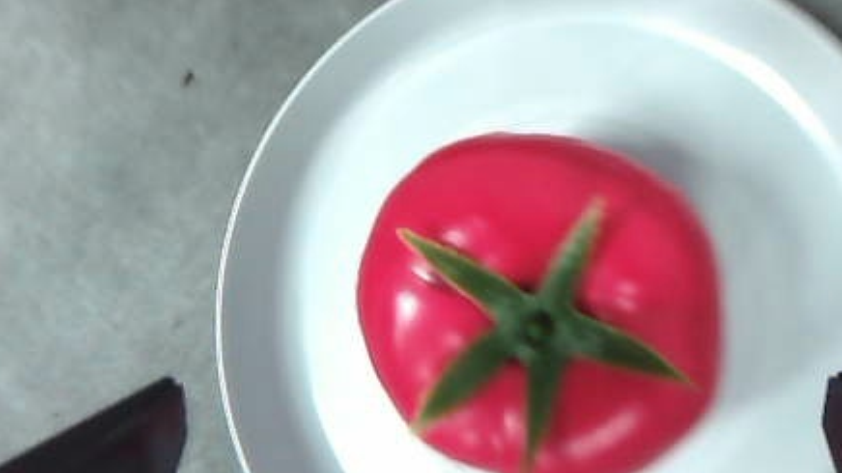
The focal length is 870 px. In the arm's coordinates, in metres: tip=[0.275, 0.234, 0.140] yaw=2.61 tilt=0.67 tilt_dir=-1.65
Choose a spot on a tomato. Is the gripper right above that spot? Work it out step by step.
Tomato: pixel (541, 309)
Where the gripper would land: (587, 400)
Offset right in the image ≈ -0.006 m
Offset up in the image ≈ 0.016 m
Image right, in the arm's axes = (cos(yaw), sin(yaw)) = (cos(2.61), sin(2.61)) = (-0.862, 0.507)
Image up, in the arm's axes = (-sin(yaw), cos(yaw)) = (-0.507, -0.862)
Move = offset right * image right + offset up * image up = -0.006 * (-0.862, 0.507) + 0.016 * (-0.507, -0.862) = (-0.003, -0.017) m
Goal = tip + move = (0.275, 0.234) + (-0.003, -0.017) = (0.272, 0.217) m
Length of the move = sqrt((-0.003)^2 + (-0.017)^2) = 0.017 m
Lined up (within 0.02 m)? 0.017 < 0.02, so yes
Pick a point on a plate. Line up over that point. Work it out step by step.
Plate: pixel (267, 236)
Where the gripper would land: (587, 400)
Offset right in the image ≈ -0.102 m
Offset up in the image ≈ 0.043 m
Image right, in the arm's axes = (cos(yaw), sin(yaw)) = (cos(2.61), sin(2.61)) = (-0.862, 0.507)
Image up, in the arm's axes = (-sin(yaw), cos(yaw)) = (-0.507, -0.862)
Move = offset right * image right + offset up * image up = -0.102 * (-0.862, 0.507) + 0.043 * (-0.507, -0.862) = (0.066, -0.089) m
Goal = tip + move = (0.275, 0.234) + (0.066, -0.089) = (0.341, 0.145) m
Length of the move = sqrt(0.066^2 + (-0.089)^2) = 0.111 m
Already lined up (within 0.02 m)? 0.111 >= 0.02, so no
